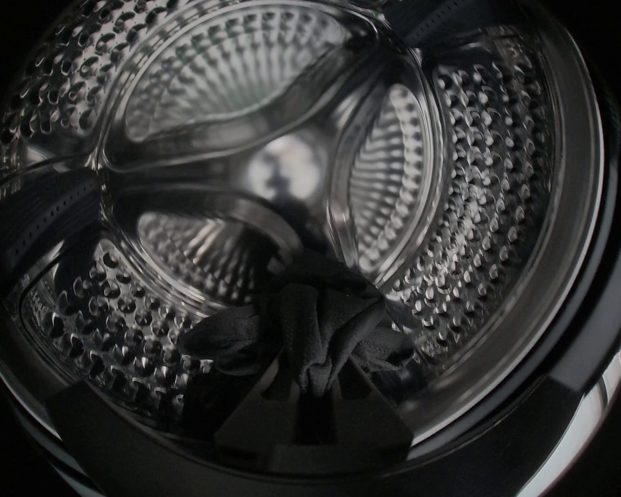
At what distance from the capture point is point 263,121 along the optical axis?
13.5 cm

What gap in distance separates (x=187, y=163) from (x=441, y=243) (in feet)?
1.156

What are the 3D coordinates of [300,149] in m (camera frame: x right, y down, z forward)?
(-0.010, -0.098, 0.153)

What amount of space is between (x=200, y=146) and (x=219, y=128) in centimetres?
2.8

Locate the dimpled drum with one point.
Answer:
(478,195)

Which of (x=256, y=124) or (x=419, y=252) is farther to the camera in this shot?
(x=419, y=252)

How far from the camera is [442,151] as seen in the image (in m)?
0.191

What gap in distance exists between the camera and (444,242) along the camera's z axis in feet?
0.699

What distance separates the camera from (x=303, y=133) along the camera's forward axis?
0.481ft

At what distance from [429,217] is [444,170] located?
0.080 meters

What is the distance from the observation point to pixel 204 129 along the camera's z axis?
132mm

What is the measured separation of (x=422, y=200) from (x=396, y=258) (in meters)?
0.108

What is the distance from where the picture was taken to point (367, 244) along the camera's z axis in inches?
10.54

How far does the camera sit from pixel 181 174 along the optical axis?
5.89 inches

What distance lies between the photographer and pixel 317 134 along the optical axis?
0.148 meters

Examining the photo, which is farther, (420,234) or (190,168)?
(420,234)

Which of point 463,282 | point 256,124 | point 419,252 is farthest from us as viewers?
point 419,252

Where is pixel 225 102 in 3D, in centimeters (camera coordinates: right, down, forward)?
(-8.5, -14.7, 12.4)
